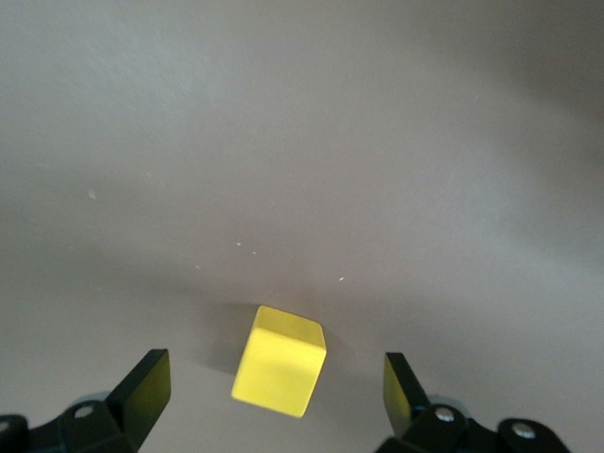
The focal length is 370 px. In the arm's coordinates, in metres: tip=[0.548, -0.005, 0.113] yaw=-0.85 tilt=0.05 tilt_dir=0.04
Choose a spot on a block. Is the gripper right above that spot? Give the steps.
Block: at (280, 360)
Spot straight below the gripper: (284, 295)
Offset right in the picture ≈ -0.002 m
Offset up in the picture ≈ -0.028 m
Picture right, in the arm's axes = (cos(yaw), sin(yaw)) = (cos(-0.85), sin(-0.85)) = (0.660, -0.751)
Picture up, in the arm's axes = (-sin(yaw), cos(yaw)) = (0.751, 0.660)
Move = offset right × picture right + offset up × picture up = -0.002 × (0.660, -0.751) + (-0.028) × (0.751, 0.660) = (-0.022, -0.017) m
New position = tip + move = (0.548, -0.005) + (-0.022, -0.017) = (0.526, -0.022) m
Length of the move = √((-0.022)² + (-0.017)²) = 0.028 m
Lined up (within 0.02 m)? 0.028 ≥ 0.02, so no
